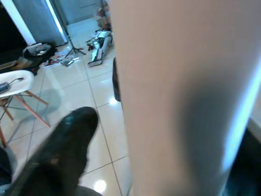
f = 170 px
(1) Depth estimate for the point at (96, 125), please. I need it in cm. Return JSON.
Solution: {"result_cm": 9}
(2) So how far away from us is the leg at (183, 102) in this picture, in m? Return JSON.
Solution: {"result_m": 0.04}
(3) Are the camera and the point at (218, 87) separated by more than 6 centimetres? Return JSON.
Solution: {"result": false}
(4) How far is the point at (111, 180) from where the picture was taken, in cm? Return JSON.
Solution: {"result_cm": 86}
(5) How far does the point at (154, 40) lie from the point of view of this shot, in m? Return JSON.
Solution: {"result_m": 0.04}
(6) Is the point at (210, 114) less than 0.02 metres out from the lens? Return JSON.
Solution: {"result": false}
